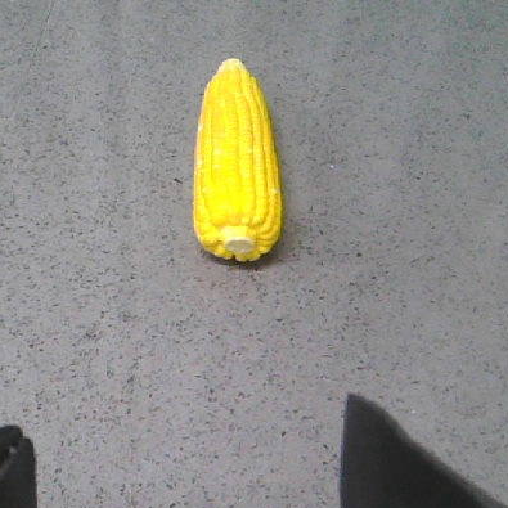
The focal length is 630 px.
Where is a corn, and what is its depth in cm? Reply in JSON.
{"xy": [237, 208], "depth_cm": 34.6}
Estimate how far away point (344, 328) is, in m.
0.349
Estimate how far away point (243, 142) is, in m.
0.376
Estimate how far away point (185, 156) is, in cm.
43.5
